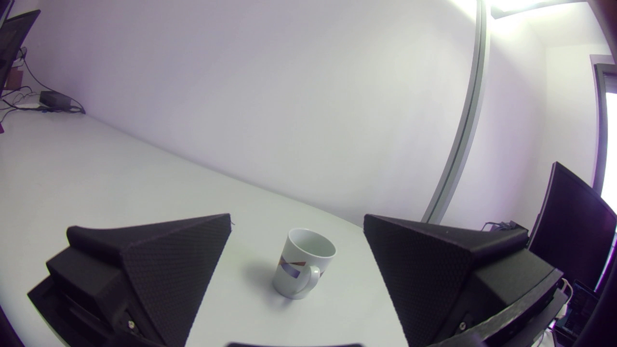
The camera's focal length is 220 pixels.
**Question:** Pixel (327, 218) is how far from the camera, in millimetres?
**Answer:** About 740 mm

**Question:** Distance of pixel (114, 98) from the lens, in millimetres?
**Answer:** About 686 mm

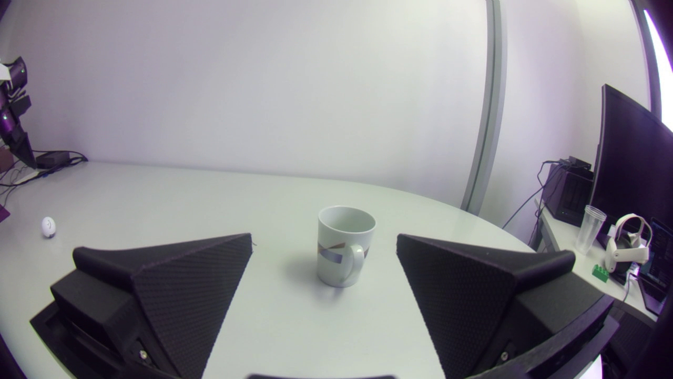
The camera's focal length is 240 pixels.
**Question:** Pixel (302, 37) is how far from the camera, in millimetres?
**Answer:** About 669 mm

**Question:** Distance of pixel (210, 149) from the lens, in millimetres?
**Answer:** About 752 mm

